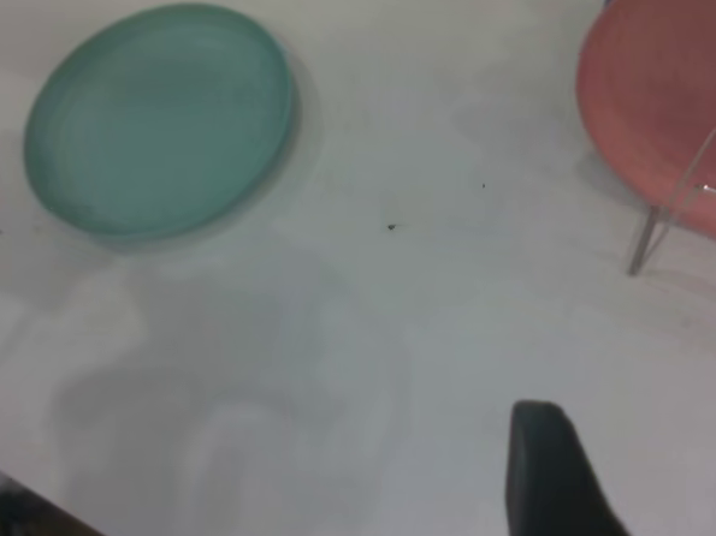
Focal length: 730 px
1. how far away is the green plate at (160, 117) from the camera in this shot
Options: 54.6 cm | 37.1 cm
54.6 cm
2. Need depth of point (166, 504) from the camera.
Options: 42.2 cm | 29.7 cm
42.2 cm
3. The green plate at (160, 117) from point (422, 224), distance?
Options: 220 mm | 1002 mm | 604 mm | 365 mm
220 mm
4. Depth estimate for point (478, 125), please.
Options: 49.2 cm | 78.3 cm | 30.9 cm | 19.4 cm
49.2 cm
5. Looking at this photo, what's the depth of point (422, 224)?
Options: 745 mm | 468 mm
468 mm
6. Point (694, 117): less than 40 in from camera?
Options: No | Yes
Yes
